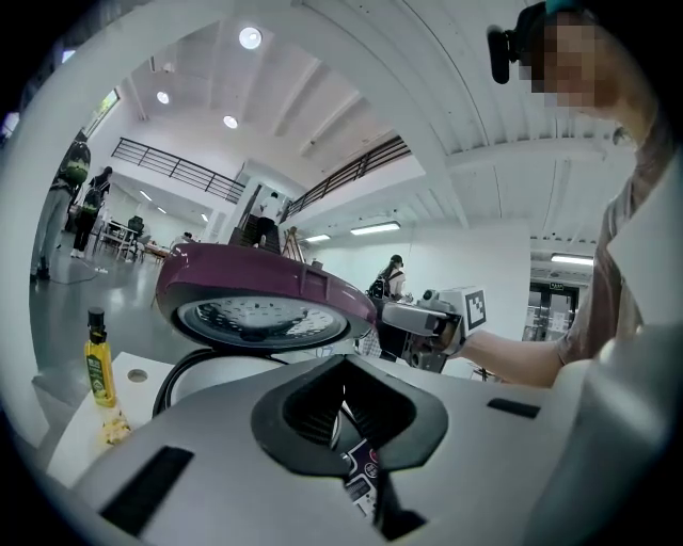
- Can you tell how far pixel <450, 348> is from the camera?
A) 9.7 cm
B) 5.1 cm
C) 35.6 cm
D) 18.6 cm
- D
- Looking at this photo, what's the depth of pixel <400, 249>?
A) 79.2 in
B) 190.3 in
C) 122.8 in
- C
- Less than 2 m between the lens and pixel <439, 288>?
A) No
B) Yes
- A
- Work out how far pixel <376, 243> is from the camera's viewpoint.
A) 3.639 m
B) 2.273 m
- A
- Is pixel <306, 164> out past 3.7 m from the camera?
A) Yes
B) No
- A
